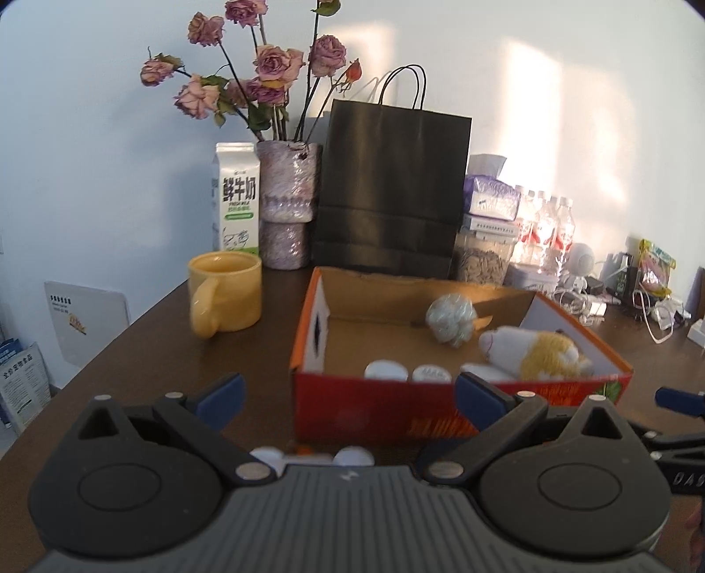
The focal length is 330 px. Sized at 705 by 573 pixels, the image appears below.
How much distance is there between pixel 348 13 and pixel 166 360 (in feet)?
2.409

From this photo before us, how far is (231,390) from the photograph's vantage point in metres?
0.115

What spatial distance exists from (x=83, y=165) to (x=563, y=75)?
127.1cm

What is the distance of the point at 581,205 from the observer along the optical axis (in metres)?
0.645

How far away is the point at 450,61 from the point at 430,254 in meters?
0.431

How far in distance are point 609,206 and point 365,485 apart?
0.928 metres

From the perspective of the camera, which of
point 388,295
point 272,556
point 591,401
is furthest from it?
point 388,295

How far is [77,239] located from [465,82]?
110.9 cm

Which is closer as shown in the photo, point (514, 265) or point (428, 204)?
point (428, 204)

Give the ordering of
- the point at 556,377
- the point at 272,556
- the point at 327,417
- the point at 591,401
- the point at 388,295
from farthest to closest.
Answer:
the point at 388,295, the point at 556,377, the point at 327,417, the point at 591,401, the point at 272,556

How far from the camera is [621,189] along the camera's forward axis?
0.618 m

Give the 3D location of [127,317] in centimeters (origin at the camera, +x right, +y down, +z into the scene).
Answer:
(-64.9, 6.7, 80.0)

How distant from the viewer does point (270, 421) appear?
0.259 meters

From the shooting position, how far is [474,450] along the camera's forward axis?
6.6 cm

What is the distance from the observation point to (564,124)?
576mm

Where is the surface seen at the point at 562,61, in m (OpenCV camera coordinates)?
(0.510, -0.559, 0.515)

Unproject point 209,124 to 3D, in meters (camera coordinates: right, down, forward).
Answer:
(-0.313, -0.379, 0.616)

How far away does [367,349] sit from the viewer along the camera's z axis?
383mm

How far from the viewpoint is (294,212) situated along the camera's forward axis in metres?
0.570

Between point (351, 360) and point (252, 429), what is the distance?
0.144 metres

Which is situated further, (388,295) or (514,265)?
(514,265)

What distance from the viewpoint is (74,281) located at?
77.0 cm

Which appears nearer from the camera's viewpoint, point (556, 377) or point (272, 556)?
point (272, 556)
